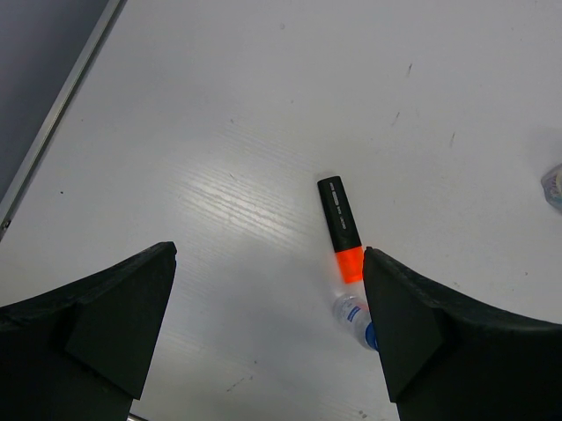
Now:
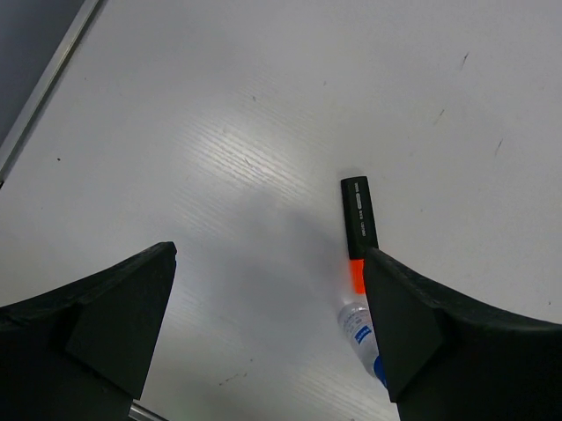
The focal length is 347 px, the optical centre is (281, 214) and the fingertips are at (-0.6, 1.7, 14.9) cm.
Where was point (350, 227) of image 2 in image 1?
[331, 222]
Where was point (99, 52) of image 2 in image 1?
[93, 98]
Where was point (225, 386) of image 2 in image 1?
[233, 391]
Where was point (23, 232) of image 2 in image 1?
[29, 264]
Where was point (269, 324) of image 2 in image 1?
[267, 324]
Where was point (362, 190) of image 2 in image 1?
[337, 188]
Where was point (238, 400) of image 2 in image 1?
[246, 404]
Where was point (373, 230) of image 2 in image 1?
[353, 223]
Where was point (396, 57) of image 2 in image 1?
[351, 73]
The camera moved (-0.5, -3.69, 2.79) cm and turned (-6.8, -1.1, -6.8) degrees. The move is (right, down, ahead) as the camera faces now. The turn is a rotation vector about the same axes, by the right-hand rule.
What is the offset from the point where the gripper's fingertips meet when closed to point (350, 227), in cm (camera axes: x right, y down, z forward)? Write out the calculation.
Match in image 1: (331, 222)
Lens distortion: small
With the camera's turn undone = (331, 222) rotated by (6.8, 1.1, 6.8) degrees = (339, 187)
Shift in y = 187 - 227 = -40 px
Pixels from centre = 187 - 214 = -27 px
Depth = (focal length * move down - pixels from centre * move ahead) / shift = (347 * (-3.69) - (-27) * 2.79) / (-40) = (-1280.43 - (-75.33)) / (-40) = -1205.1 / (-40) = 30.1 cm
Right of the camera = (x - centre x) * depth / focal length = (350 - 281) * 30.1 / 347 = 6.0 cm
Down from the camera = (y - centre y) * depth / focal length = (227 - 214) * 30.1 / 347 = 1.1 cm
Offset = (right, down, depth) - fingertips = (6.0, 1.1, 30.1) - (-0.6, 1.7, 14.9) = (6.6, -0.6, 15.2) cm
Between the fingers? no
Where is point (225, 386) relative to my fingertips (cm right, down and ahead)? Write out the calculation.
Match in image 1: (233, 391)
Lens distortion: small
With the camera's turn undone = (233, 391) rotated by (6.8, 1.1, 6.8) degrees = (225, 335)
Shift in y = 335 - 386 = -51 px
Pixels from centre = 335 - 214 = 121 px
Depth = (focal length * move down - pixels from centre * move ahead) / shift = (347 * (-3.69) - 121 * 2.79) / (-51) = (-1280.43 - 337.59) / (-51) = -1618.02 / (-51) = 31.7 cm
Right of the camera = (x - centre x) * depth / focal length = (225 - 281) * 31.7 / 347 = -5.1 cm
Down from the camera = (y - centre y) * depth / focal length = (386 - 214) * 31.7 / 347 = 15.7 cm
Offset = (right, down, depth) - fingertips = (-5.1, 15.7, 31.7) - (-0.6, 1.7, 14.9) = (-4.5, 14.0, 16.8) cm
Between the fingers? no
